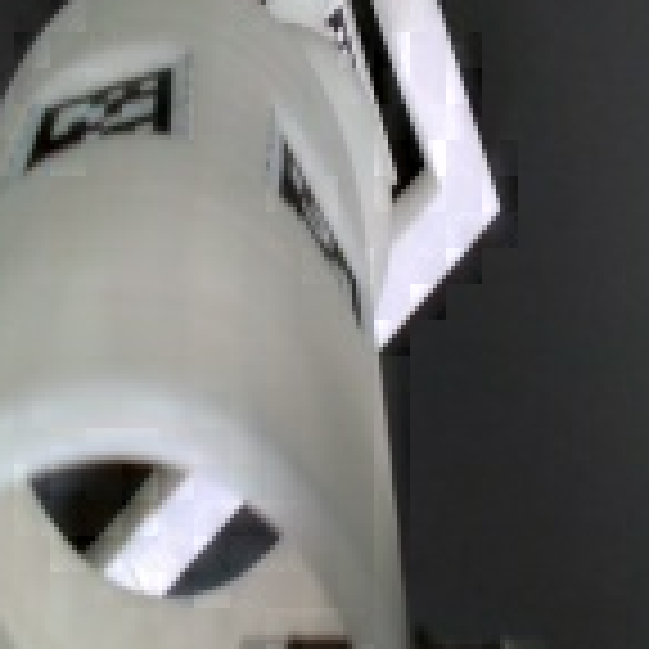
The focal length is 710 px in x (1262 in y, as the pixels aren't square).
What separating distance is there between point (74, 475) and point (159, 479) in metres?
0.042

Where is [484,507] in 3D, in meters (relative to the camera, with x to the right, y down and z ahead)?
(0.082, 0.053, 0.364)

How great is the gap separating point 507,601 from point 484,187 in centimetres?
13.8

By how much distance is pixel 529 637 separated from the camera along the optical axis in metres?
0.380

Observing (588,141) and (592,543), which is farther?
(592,543)

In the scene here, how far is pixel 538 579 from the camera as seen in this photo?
0.375 metres

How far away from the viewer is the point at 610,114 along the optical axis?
33.7cm

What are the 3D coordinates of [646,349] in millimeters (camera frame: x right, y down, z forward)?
(164, 7, 359)

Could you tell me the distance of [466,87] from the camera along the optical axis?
32.7 cm

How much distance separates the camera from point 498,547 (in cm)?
36.9

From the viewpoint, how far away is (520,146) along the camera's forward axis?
1.099 ft

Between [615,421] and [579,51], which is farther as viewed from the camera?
[615,421]

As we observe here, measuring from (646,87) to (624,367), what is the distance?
79 mm

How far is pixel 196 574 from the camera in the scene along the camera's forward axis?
1.154 feet

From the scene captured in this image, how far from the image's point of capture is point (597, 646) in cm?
38.6

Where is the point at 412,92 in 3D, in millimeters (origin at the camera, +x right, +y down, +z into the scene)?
(37, -55, 297)

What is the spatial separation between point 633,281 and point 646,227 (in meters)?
0.016

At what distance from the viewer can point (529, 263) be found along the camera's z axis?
0.345 metres

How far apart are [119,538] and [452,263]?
0.164 metres

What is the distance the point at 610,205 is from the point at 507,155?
0.055m
